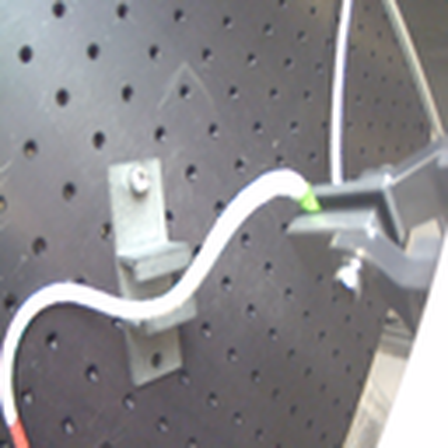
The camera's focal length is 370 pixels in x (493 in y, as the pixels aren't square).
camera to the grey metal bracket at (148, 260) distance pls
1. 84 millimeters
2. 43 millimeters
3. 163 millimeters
3. 163 millimeters
